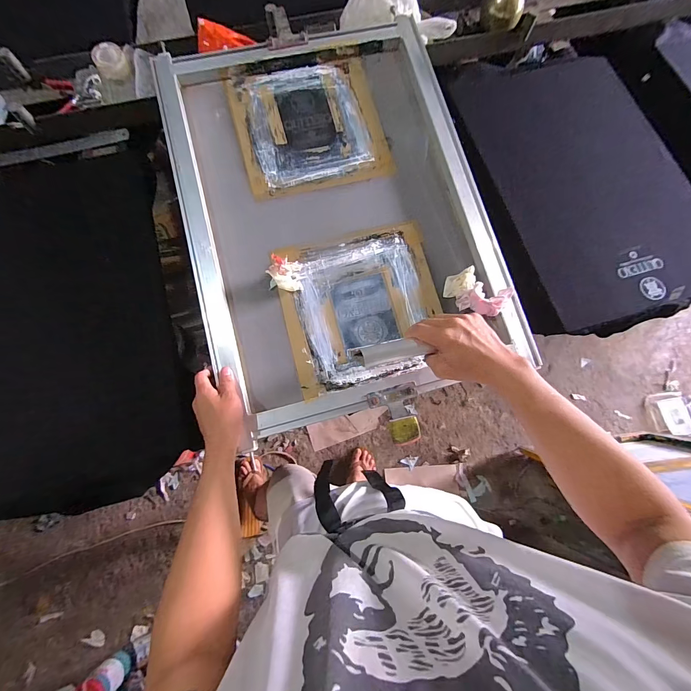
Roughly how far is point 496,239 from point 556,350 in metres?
1.199

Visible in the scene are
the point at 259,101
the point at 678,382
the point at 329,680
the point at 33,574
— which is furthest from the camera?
the point at 678,382

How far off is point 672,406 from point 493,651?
1884 millimetres

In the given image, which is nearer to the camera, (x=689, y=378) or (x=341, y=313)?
(x=341, y=313)

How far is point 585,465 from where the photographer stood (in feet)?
1.168

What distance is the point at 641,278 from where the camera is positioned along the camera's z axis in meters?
0.632

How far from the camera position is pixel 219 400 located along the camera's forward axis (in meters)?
0.474

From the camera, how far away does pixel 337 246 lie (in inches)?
23.87

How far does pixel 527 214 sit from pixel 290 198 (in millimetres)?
612

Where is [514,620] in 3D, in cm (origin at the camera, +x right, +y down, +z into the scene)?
(12.6, 20.5, 23.9)

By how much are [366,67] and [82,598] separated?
6.202 feet

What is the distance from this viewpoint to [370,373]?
1.845 ft

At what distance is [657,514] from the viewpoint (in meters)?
0.317

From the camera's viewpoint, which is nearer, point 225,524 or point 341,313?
point 225,524

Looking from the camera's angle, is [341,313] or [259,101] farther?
[259,101]

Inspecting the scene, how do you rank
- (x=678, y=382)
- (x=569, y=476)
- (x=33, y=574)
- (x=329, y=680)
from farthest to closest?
(x=678, y=382)
(x=33, y=574)
(x=569, y=476)
(x=329, y=680)

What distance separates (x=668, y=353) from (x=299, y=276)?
1.925m

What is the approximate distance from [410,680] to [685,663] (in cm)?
15.8

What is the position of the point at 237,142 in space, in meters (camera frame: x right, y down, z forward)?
(-0.214, -0.404, 0.645)

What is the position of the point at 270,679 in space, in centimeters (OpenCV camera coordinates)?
(-5.2, 23.4, 22.6)

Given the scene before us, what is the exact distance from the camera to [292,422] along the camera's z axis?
0.530 meters

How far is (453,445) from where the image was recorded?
141.4 cm

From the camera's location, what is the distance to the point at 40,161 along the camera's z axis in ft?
2.507
